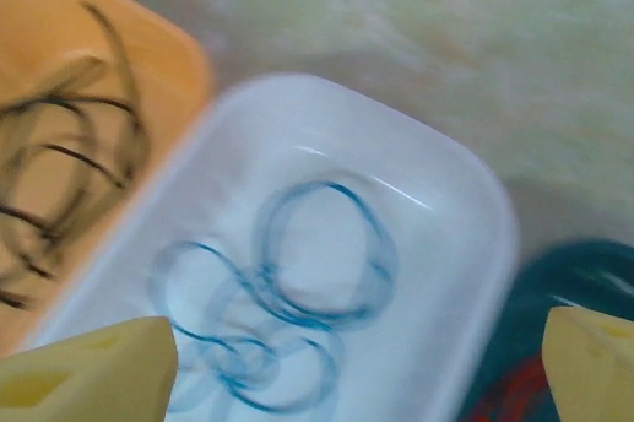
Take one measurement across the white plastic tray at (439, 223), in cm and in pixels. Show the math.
Actual span ≈ 18.2 cm
Edge pixels: (157, 177), (459, 404)
Span in the image = √((459 − 157)² + (404 − 177)²) = 378 px
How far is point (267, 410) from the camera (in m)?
0.24
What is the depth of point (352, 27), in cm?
34.6
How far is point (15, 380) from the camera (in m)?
0.07
